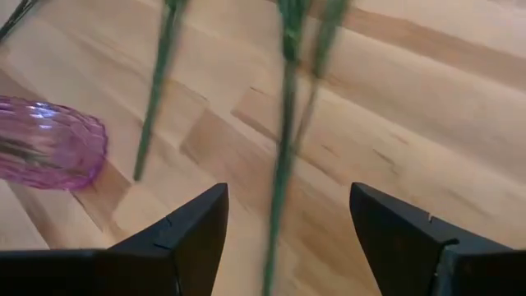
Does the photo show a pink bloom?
No.

How far are the fingers' ends from the thin green flower stem seen at 283,178?
6.3 cm.

